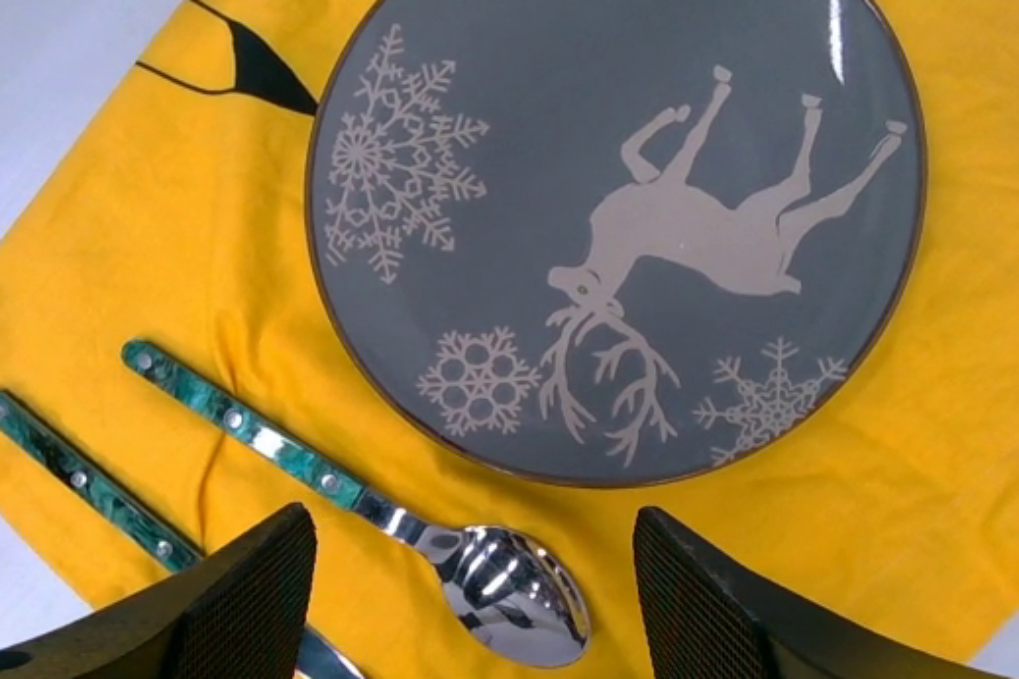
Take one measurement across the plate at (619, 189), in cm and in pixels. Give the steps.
True span ≈ 21.0 cm
Opposite edges: (309, 221), (919, 221)
Span in the image = 919 - 309 = 610 px
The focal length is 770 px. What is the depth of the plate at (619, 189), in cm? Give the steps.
Depth = focal length · true span / span in the image = 770 · 21.0 / 610 = 26.5 cm
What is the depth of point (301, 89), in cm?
29.6
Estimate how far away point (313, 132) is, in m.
0.28
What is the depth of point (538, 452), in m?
0.27
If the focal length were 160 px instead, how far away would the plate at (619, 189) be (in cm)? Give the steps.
Depth = focal length · true span / span in the image = 160 · 21.0 / 610 = 5.5 cm
